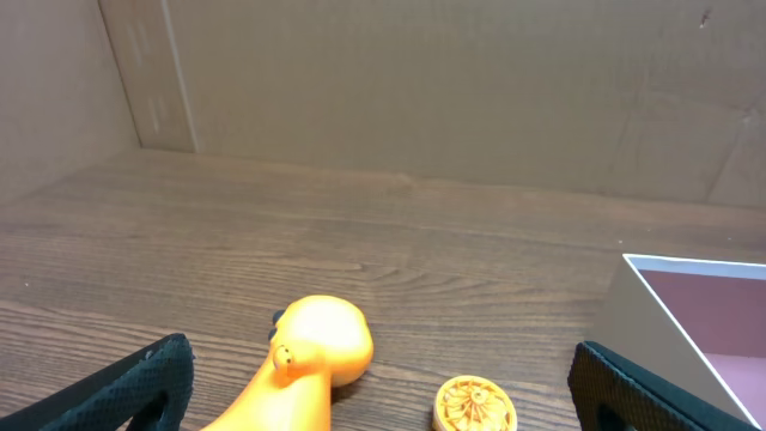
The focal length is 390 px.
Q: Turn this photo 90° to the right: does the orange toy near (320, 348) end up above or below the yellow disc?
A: above
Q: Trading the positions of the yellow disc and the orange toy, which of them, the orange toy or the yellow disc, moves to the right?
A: the orange toy
